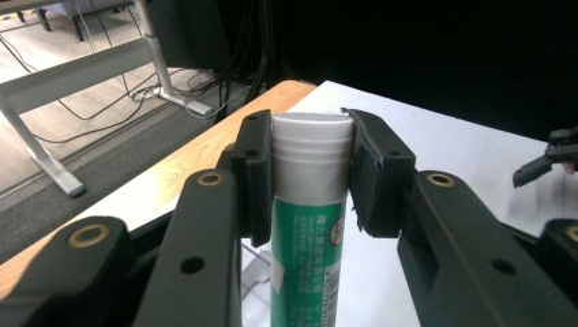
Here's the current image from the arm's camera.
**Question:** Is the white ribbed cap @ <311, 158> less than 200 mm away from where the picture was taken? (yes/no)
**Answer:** Yes.

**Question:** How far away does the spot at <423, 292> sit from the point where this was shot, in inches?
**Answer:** 2.8 in.

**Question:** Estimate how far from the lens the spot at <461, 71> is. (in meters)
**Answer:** 1.013 m.

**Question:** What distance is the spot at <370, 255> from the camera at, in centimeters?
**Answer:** 30.6 cm.

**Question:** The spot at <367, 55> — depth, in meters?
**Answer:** 1.198 m.

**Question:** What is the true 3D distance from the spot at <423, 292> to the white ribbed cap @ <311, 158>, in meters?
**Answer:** 0.049 m.

